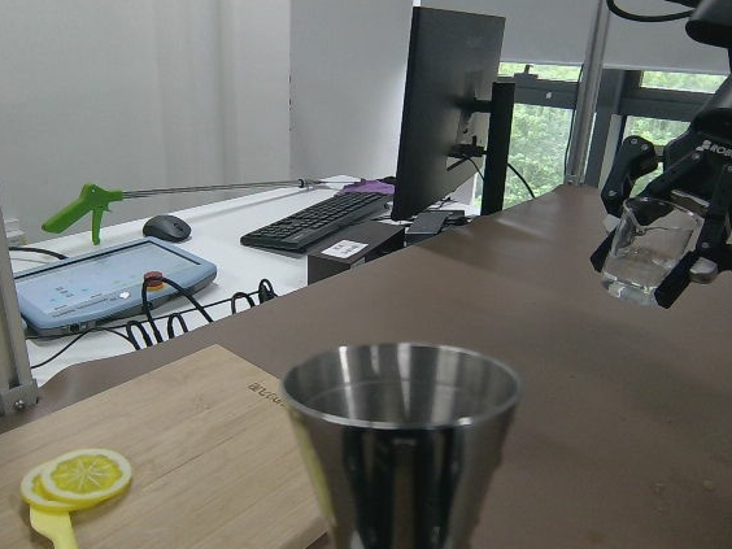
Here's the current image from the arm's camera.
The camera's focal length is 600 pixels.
**the depth at the spot at <491, 73> (cm)? Round it.**
122cm.

**For my depth test, please say which of the spot at <201, 139> and the spot at <576, 186> is the farther object.**
The spot at <201, 139>.

**the depth at the spot at <656, 435> (cm)? Round it.**
52cm.

**Measure the spot at <576, 186> to the spot at <567, 513>, straight line. Give it in cm. Round it.**
103cm.

**i need the depth for the spot at <183, 336>
Give it in cm. Round it.**
64cm.

**camera to the spot at <669, 461> distance pls
Give it in cm. Round it.**
49cm.

**How far is the spot at <201, 139> located from the spot at <183, 336> (cm)? Round it.**
218cm.

**i need the depth for the spot at <567, 513>
Give it in cm. Round it.**
43cm.

